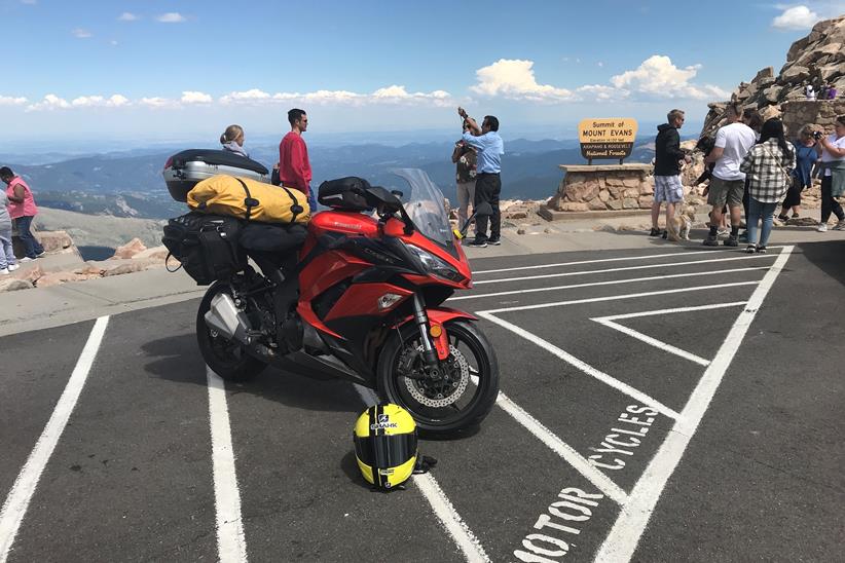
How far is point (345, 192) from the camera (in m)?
3.553
